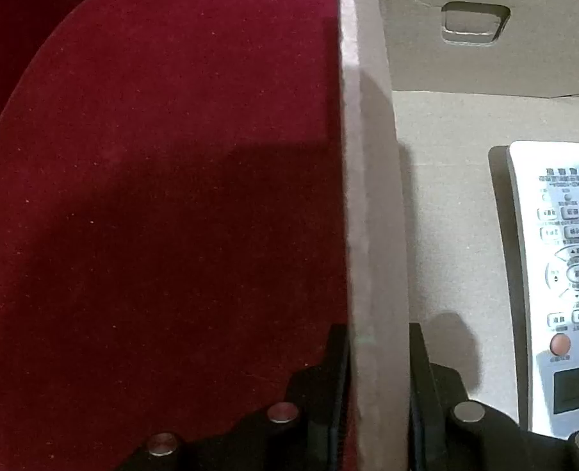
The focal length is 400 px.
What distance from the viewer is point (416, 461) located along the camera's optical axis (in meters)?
0.067

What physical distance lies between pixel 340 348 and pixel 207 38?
222 millimetres

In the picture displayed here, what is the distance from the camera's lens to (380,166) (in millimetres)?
77

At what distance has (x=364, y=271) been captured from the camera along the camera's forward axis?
5.9 cm

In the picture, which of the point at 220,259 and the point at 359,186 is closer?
the point at 359,186

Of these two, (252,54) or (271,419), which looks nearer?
(271,419)

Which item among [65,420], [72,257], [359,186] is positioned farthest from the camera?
[72,257]

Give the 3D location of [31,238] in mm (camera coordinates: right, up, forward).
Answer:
(-165, -2, 212)

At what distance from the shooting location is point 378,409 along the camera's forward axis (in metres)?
0.054

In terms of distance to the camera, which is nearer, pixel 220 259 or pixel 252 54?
pixel 220 259

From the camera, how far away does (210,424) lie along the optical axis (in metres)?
0.160

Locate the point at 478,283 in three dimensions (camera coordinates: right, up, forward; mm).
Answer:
(81, -21, 158)

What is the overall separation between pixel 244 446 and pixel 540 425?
0.127m

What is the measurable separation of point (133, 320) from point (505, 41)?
8.64 inches

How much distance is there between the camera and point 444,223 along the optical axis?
0.168 meters

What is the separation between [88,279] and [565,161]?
242 mm

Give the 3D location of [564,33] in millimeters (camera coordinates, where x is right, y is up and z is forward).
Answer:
(120, 95, 131)

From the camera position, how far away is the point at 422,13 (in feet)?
0.457

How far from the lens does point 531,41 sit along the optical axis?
0.464 ft

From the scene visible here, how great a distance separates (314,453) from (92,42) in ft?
1.067

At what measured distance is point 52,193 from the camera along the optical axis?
0.219 m

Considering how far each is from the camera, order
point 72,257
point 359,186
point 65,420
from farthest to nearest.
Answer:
point 72,257 > point 65,420 > point 359,186

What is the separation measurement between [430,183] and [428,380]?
0.368ft
